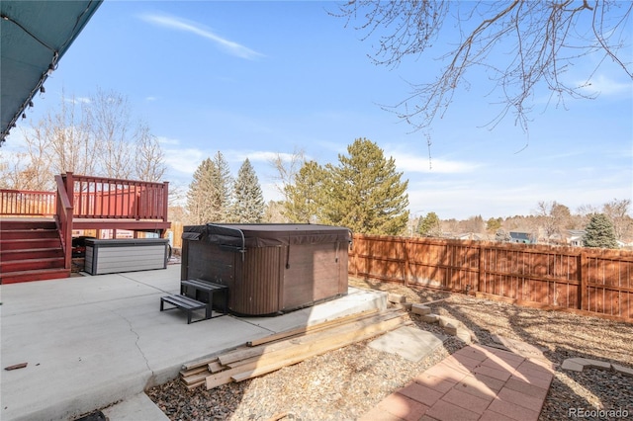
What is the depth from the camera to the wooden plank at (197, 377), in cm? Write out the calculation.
Edges: (184, 381), (210, 374)
Actual size across the line of sight ~ 24.1 cm
Size in the image = sqrt((210 - 184)**2 + (381 - 374)**2) = 27 px
Focal length ~ 310 px
Distance from the camera = focal length * actual size / size in the image = 310 * 24.1 / 27 = 276.7 cm
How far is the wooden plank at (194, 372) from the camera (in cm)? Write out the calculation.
Edges: (179, 373), (208, 367)
Actual size across the line of sight ~ 26.9 cm
Size in the image = sqrt((208 - 179)**2 + (373 - 367)**2) = 30 px
Distance from the camera = focal length * actual size / size in the image = 310 * 26.9 / 30 = 278.0 cm
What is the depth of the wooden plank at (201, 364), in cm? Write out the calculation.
Edges: (181, 368), (217, 357)
Actual size across the line of sight ~ 35.6 cm
Size in the image = sqrt((217 - 181)**2 + (368 - 357)**2) = 38 px
Distance from the camera = focal length * actual size / size in the image = 310 * 35.6 / 38 = 290.4 cm
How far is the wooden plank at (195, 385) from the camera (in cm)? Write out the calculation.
Edges: (183, 383), (204, 381)
Actual size across the line of sight ~ 18.7 cm
Size in the image = sqrt((204 - 183)**2 + (383 - 381)**2) = 21 px
Distance from the camera = focal length * actual size / size in the image = 310 * 18.7 / 21 = 276.0 cm
